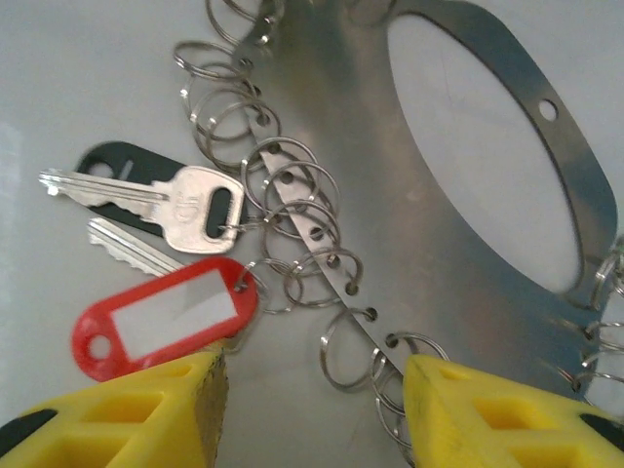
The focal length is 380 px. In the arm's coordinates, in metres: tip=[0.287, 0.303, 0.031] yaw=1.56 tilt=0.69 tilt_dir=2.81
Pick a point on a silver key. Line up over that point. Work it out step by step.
Silver key: at (167, 200)
Spot straight below the gripper: (299, 360)
Offset right in the picture ≈ -0.039 m
Offset up in the picture ≈ 0.046 m
Picture right, in the arm's axes = (cos(yaw), sin(yaw)) = (cos(1.56), sin(1.56)) = (0.011, 1.000)
Picture up, in the arm's axes = (-sin(yaw), cos(yaw)) = (-1.000, 0.011)
Move = offset right × picture right + offset up × picture up = -0.039 × (0.011, 1.000) + 0.046 × (-1.000, 0.011) = (-0.046, -0.038) m
Target = tip + move = (0.287, 0.303) + (-0.046, -0.038) = (0.241, 0.265) m
Length of the move = √((-0.046)² + (-0.038)²) = 0.060 m
Lined up already (within 0.02 m)? 0.060 ≥ 0.02, so no
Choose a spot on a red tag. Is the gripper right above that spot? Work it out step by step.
Red tag: at (167, 316)
Spot straight below the gripper: (299, 360)
Offset right in the picture ≈ -0.037 m
Offset up in the picture ≈ 0.013 m
Picture right, in the arm's axes = (cos(yaw), sin(yaw)) = (cos(1.56), sin(1.56)) = (0.011, 1.000)
Picture up, in the arm's axes = (-sin(yaw), cos(yaw)) = (-1.000, 0.011)
Move = offset right × picture right + offset up × picture up = -0.037 × (0.011, 1.000) + 0.013 × (-1.000, 0.011) = (-0.013, -0.037) m
Target = tip + move = (0.287, 0.303) + (-0.013, -0.037) = (0.274, 0.266) m
Length of the move = √((-0.013)² + (-0.037)²) = 0.039 m
Lined up (within 0.02 m)? 0.039 ≥ 0.02, so no
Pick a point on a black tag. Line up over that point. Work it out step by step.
Black tag: at (122, 161)
Spot straight below the gripper: (299, 360)
Offset right in the picture ≈ -0.052 m
Offset up in the picture ≈ 0.055 m
Picture right, in the arm's axes = (cos(yaw), sin(yaw)) = (cos(1.56), sin(1.56)) = (0.011, 1.000)
Picture up, in the arm's axes = (-sin(yaw), cos(yaw)) = (-1.000, 0.011)
Move = offset right × picture right + offset up × picture up = -0.052 × (0.011, 1.000) + 0.055 × (-1.000, 0.011) = (-0.056, -0.051) m
Target = tip + move = (0.287, 0.303) + (-0.056, -0.051) = (0.231, 0.252) m
Length of the move = √((-0.056)² + (-0.051)²) = 0.076 m
Lined up already (within 0.02 m)? 0.076 ≥ 0.02, so no
